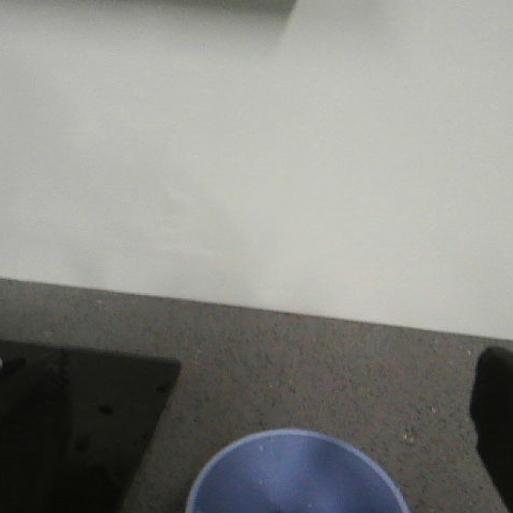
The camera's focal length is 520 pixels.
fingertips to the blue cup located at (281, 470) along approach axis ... 0.09 m
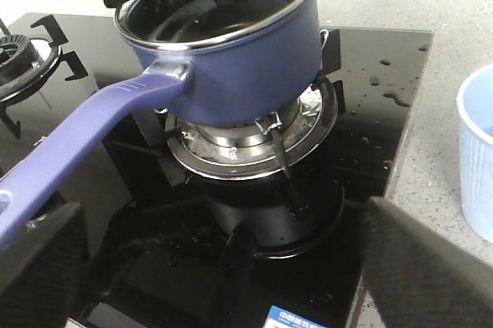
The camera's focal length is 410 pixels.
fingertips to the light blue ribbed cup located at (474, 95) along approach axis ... 0.15 m
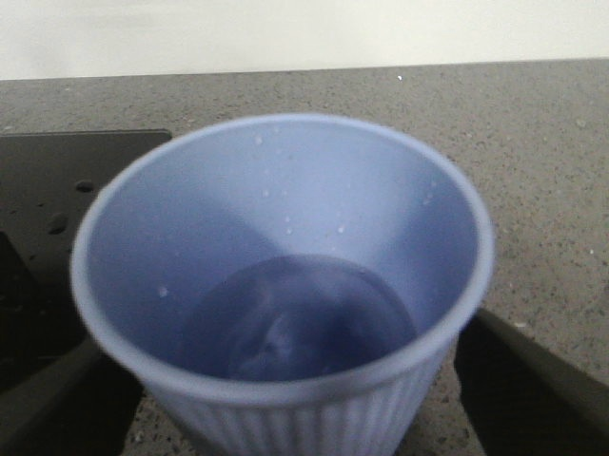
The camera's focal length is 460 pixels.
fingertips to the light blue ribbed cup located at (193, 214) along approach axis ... 0.02 m
